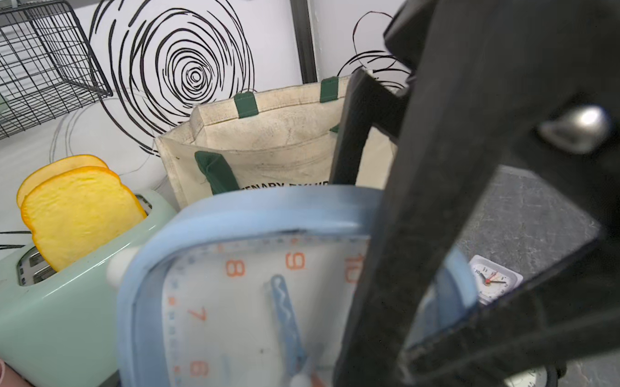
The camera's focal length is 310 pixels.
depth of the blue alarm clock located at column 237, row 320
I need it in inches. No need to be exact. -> About 3 in.
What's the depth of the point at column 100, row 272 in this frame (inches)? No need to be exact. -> About 13 in.
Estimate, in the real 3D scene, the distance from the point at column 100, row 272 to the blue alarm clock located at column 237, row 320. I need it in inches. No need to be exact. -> About 13 in.
